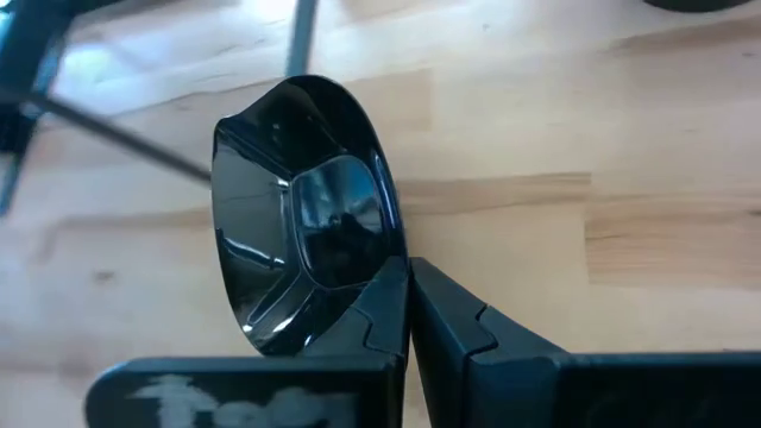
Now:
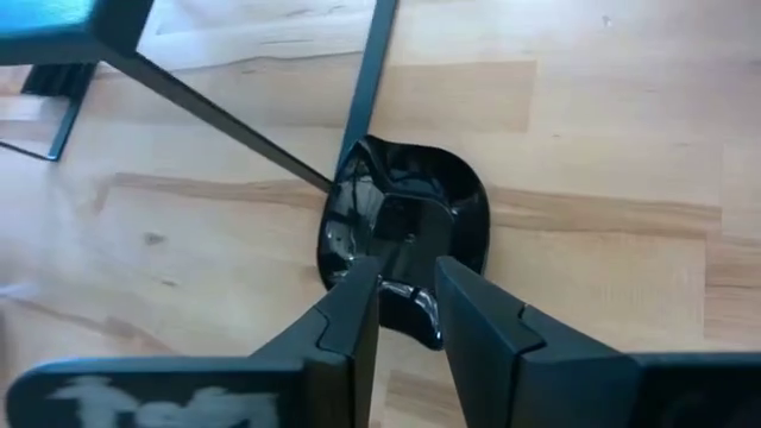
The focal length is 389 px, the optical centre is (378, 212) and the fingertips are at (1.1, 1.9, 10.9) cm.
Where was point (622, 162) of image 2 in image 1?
[511, 144]
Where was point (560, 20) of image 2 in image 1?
[448, 31]
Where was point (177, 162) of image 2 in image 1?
[121, 199]
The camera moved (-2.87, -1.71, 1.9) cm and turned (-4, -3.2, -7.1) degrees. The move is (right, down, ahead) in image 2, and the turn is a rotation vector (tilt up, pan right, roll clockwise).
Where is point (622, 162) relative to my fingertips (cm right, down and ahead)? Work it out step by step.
Same point in image 1: (511, 144)
Lens distortion: small
Corrected for the turn = (511, 144) rotated by (4, 3.2, 7.1) degrees = (547, 133)
Parallax in x = 547 - 622 = -75 px
Pixels from centre = 547 - 378 = 169 px
Depth = (focal length × move right - pixels from centre × move ahead) / parallax = (389 × (-2.87) - 169 × 1.9) / (-75) = (-1116.43 - 321.1) / (-75) = -1437.53 / (-75) = 19.2 cm
Right of the camera ≈ 12.2 cm
Down from the camera ≈ -2.5 cm
Offset = (right, down, depth) - fingertips = (12.2, -2.5, 19.2) - (1.1, 1.9, 10.9) = (11.1, -4.4, 8.3) cm
Would closing now pinch that exact spot? no
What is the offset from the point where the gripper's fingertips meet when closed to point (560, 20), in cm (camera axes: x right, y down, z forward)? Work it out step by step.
Same point in image 1: (448, 31)
Lens distortion: small
Corrected for the turn = (448, 31) rotated by (4, 3.2, 7.1) degrees = (498, 6)
Parallax in x = 498 - 560 = -62 px
Pixels from centre = 498 - 378 = 120 px
Depth = (focal length × move right - pixels from centre × move ahead) / parallax = (389 × (-2.87) - 120 × 1.9) / (-62) = (-1116.43 - 228) / (-62) = -1344.43 / (-62) = 21.7 cm
Right of the camera ≈ 10.3 cm
Down from the camera ≈ -10.8 cm
Offset = (right, down, depth) - fingertips = (10.3, -10.8, 21.7) - (1.1, 1.9, 10.9) = (9.2, -12.7, 10.8) cm
Would closing now pinch that exact spot? no
